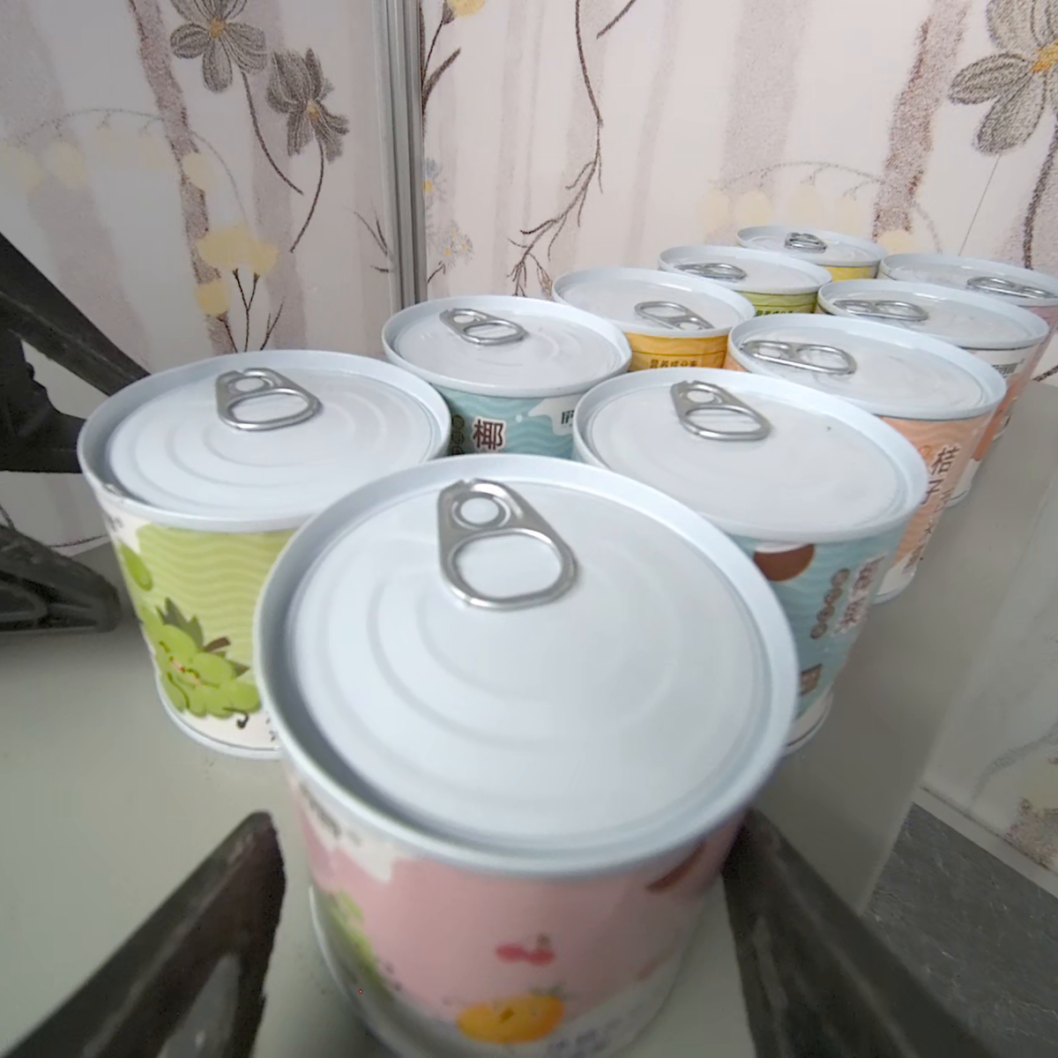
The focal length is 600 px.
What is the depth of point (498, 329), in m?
0.191
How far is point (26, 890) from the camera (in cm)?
11.1
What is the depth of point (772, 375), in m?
0.163
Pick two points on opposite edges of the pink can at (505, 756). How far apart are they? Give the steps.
Physical size ~ 5.6 cm
Edges: (283, 756), (778, 756)
Size in pixels = 778 - 283 = 495 px
